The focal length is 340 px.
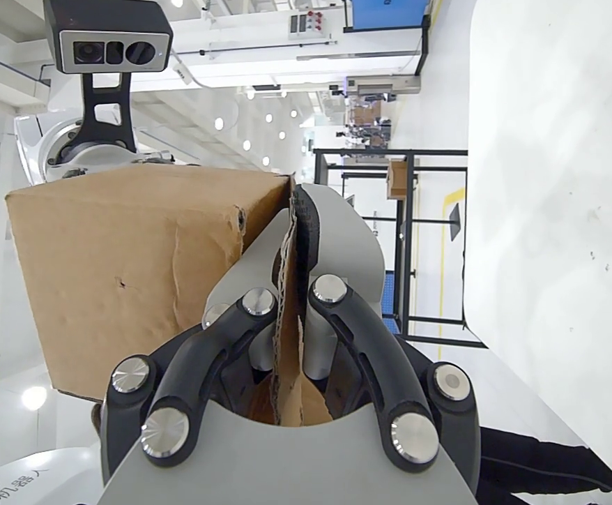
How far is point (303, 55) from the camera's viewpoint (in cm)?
343.7

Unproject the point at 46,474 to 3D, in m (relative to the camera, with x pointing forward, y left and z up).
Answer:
(0.292, 0.217, -0.186)

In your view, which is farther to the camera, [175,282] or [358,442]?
[175,282]

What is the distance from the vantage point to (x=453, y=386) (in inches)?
3.05

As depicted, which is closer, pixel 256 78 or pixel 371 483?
pixel 371 483

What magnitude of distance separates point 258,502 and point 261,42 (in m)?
4.075

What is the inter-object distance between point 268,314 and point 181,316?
0.041 m

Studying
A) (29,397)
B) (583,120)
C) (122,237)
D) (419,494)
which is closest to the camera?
(419,494)

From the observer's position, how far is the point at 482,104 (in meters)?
0.520

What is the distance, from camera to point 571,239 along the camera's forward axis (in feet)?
1.008

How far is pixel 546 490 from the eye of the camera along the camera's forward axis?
89.9 cm

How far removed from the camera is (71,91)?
9.278 feet

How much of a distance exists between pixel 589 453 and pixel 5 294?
13.195 feet

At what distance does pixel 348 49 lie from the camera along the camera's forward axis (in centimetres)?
346.8

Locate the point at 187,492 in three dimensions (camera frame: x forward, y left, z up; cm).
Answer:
(5.8, 1.9, -3.9)

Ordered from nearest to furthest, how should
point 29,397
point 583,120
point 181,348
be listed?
point 181,348 < point 583,120 < point 29,397

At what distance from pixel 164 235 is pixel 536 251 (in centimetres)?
40.3

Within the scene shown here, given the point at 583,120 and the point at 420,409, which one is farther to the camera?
the point at 583,120

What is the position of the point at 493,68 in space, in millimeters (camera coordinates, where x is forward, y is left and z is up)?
(468, -289, 281)

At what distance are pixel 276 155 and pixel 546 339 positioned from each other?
5599 mm

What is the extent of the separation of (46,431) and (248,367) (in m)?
4.380

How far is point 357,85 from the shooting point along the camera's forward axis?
4.220 meters

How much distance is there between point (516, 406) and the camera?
177.4 cm
